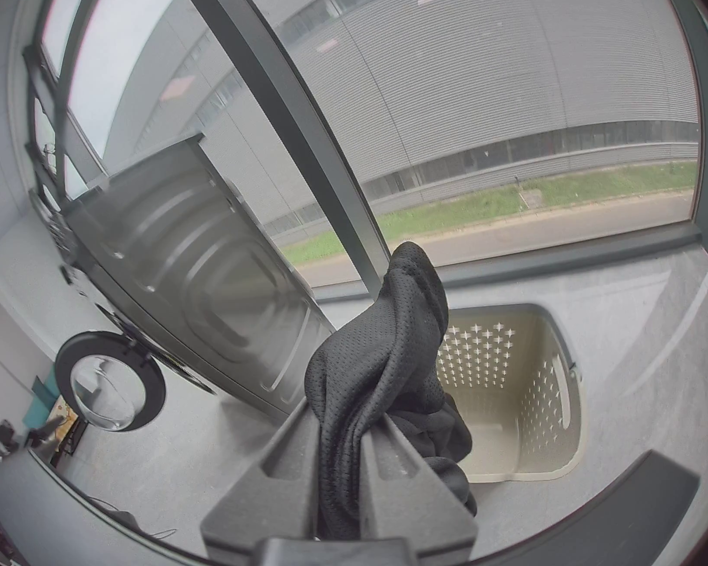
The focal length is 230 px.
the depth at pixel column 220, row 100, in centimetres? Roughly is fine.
55 cm

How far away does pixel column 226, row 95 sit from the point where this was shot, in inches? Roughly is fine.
21 in

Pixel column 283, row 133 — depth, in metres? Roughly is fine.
0.50 m

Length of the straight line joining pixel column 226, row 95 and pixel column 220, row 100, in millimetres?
36 mm

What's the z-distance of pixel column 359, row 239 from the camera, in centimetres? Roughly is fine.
70 cm

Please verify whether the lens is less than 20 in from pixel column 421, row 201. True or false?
false

